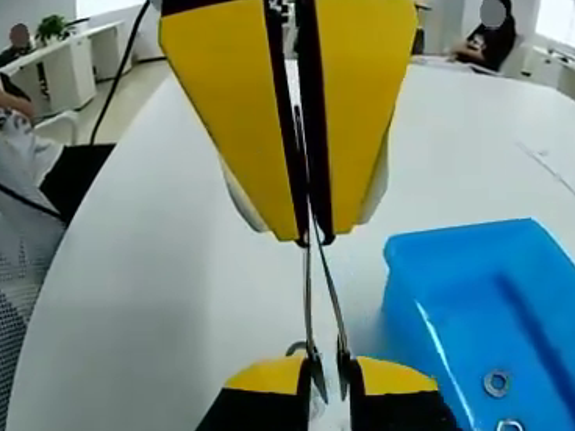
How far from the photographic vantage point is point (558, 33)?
125.47 inches

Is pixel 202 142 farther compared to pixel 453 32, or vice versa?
pixel 453 32

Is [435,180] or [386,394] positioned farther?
[435,180]

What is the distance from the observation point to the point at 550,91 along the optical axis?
2.484ft

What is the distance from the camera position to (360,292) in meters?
0.211

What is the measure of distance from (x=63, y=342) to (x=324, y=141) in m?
0.220

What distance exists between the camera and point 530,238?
0.597 ft

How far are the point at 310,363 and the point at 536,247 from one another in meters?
0.181

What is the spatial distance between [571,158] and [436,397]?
1.714 ft

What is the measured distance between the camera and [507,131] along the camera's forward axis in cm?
43.5

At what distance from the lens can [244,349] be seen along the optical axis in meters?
0.180

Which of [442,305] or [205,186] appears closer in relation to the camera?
[442,305]

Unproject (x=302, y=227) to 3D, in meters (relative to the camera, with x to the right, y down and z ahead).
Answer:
(0.003, 0.002, 0.064)

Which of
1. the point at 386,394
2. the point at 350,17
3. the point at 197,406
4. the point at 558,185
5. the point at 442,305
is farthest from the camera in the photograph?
the point at 558,185

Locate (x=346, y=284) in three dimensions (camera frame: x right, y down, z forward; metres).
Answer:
(0.039, 0.047, 0.217)

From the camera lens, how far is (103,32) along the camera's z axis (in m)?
3.153

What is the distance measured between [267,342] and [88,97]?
12.289ft

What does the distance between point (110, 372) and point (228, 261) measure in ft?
0.380

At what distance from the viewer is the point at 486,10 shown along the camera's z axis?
162.7 cm

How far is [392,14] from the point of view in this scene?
0.054 metres

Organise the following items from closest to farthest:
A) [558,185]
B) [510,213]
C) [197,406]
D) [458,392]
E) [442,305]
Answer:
[458,392] → [197,406] → [442,305] → [510,213] → [558,185]

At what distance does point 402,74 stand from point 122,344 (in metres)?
0.205

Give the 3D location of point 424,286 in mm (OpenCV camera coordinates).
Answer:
(88, 47, 198)
